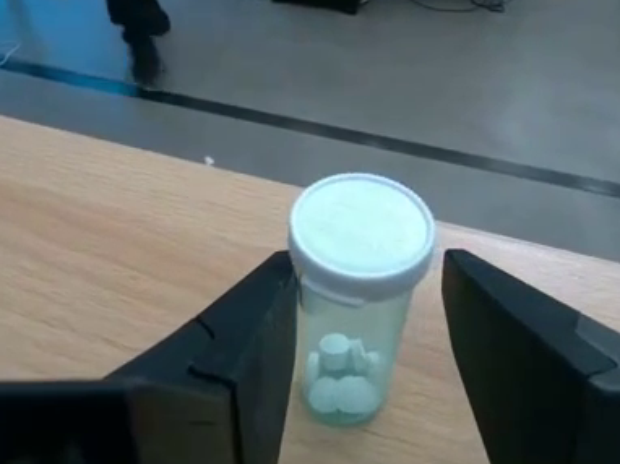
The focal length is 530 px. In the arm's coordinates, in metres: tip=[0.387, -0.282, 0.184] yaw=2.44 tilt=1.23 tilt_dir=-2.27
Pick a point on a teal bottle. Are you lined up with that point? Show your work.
Teal bottle: at (357, 312)
Spot straight below the gripper: (380, 269)
Error right in the image ≈ -0.005 m
Error up in the image ≈ -0.012 m
Image right, in the arm's axes = (cos(yaw), sin(yaw)) = (cos(2.44), sin(2.44)) = (-0.764, 0.645)
Image up, in the arm's axes = (-sin(yaw), cos(yaw)) = (-0.645, -0.764)
Move = error right × image right + error up × image up = -0.005 × (-0.764, 0.645) + (-0.012) × (-0.645, -0.764) = (0.012, 0.006) m
Goal = tip + move = (0.387, -0.282) + (0.012, 0.006) = (0.399, -0.276) m
Distance to move = √(0.012² + 0.006²) = 0.013 m
Lined up (within 0.02 m)? 0.013 < 0.02, so yes
